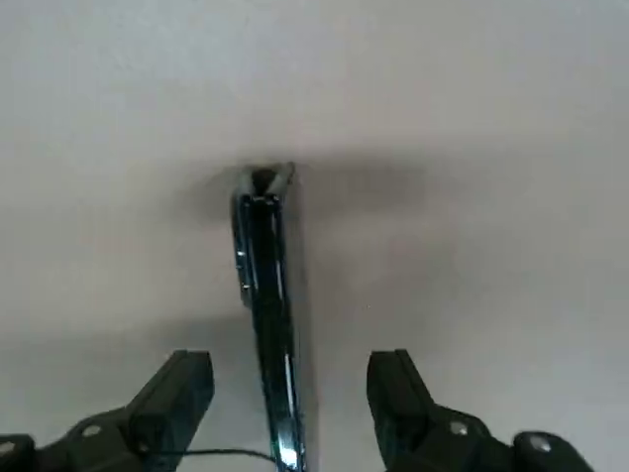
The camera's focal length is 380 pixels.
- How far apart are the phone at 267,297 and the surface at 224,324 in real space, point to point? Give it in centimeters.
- approx. 9.2 cm
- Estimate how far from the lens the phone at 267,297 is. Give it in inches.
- approx. 4.9 in
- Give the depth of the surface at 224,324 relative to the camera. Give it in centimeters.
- approx. 20.5 cm
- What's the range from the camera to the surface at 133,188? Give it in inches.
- approx. 7.0 in
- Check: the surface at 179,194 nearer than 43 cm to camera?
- yes
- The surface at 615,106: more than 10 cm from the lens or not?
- yes
